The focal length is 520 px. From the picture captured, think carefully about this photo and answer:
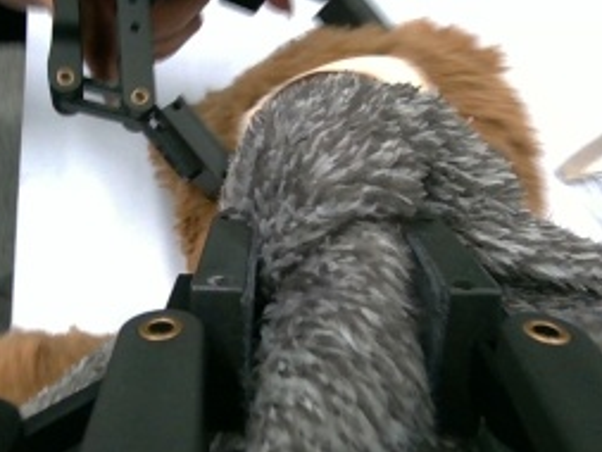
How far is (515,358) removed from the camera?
63 mm

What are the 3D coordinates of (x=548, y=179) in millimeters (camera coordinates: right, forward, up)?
(137, 294, 26)

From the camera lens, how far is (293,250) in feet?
0.265

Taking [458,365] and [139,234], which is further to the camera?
[139,234]

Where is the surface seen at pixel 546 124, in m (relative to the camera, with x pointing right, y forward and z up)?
(0.150, 0.323, 0.062)

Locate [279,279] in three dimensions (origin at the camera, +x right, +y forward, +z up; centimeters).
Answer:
(-0.3, 8.0, -0.8)

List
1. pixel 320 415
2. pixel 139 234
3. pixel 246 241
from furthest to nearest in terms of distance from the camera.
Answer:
pixel 139 234
pixel 246 241
pixel 320 415

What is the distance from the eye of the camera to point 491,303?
0.229 feet

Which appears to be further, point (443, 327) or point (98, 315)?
point (98, 315)

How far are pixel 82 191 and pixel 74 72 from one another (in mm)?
125

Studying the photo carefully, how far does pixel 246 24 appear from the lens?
365 millimetres

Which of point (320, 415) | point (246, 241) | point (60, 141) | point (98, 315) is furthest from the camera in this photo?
point (60, 141)

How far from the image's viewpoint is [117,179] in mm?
268

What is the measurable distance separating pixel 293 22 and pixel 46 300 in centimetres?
25.8

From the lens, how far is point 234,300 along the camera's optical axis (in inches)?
2.74

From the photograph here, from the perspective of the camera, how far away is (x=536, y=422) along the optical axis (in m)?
0.056

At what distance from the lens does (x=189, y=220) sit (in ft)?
0.555

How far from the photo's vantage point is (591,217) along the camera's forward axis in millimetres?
279

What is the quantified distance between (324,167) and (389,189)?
0.011 metres

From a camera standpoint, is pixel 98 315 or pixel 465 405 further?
pixel 98 315

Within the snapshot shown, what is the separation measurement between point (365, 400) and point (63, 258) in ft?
0.687

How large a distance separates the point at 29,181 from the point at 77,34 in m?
0.139

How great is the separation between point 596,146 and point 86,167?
266 millimetres
